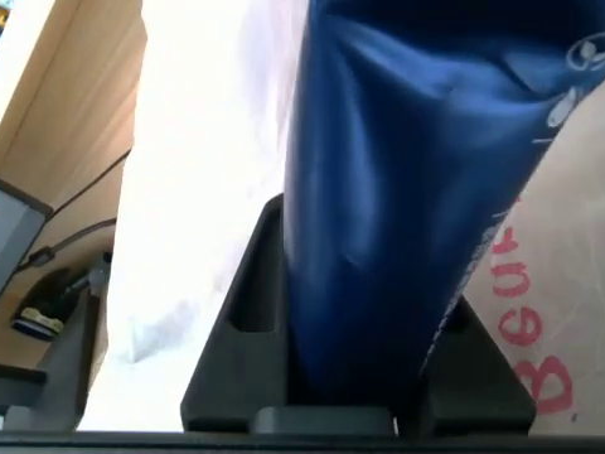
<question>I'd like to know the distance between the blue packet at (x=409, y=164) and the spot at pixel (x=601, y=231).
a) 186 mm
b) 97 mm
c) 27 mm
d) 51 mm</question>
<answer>b) 97 mm</answer>
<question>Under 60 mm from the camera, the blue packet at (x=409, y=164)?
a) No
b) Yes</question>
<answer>b) Yes</answer>
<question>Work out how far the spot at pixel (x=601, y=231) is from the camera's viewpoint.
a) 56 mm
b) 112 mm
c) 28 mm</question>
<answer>b) 112 mm</answer>
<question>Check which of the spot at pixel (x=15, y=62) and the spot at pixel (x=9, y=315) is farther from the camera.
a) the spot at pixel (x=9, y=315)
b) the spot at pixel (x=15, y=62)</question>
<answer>a) the spot at pixel (x=9, y=315)</answer>
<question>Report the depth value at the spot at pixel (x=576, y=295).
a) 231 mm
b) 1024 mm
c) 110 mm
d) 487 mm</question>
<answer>c) 110 mm</answer>
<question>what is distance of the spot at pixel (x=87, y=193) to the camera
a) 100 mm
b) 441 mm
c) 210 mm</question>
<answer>b) 441 mm</answer>
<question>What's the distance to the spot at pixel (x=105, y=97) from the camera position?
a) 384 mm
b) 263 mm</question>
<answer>a) 384 mm</answer>
